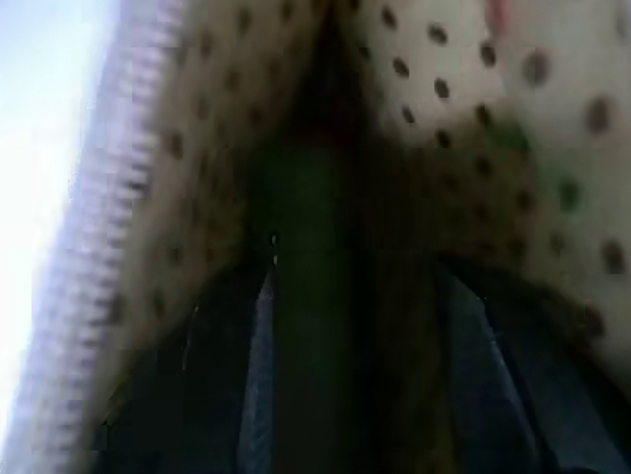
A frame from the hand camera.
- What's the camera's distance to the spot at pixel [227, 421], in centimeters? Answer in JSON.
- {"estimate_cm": 6}
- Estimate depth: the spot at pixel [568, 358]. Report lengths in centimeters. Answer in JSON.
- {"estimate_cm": 7}
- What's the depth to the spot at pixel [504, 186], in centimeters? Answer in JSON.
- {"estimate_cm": 9}
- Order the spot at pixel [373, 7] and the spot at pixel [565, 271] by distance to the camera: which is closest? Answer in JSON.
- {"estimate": "spot at pixel [565, 271]"}
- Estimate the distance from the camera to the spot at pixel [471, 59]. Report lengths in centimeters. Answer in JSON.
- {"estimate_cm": 9}
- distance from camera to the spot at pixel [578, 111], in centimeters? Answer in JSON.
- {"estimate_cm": 7}
